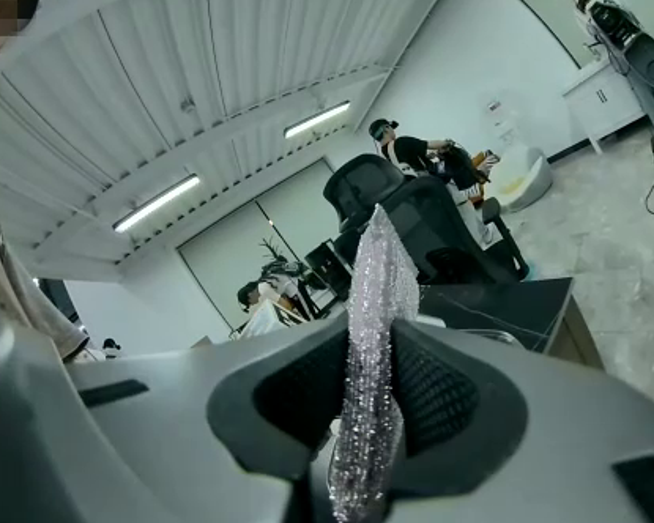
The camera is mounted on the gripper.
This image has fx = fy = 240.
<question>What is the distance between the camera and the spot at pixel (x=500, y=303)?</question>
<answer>0.34 m</answer>
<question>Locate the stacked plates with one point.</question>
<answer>This photo doesn't show any stacked plates.</answer>
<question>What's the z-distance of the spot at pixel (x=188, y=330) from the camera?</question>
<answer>4.28 m</answer>
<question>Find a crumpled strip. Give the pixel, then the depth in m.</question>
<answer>(x=375, y=312), 0.10 m</answer>
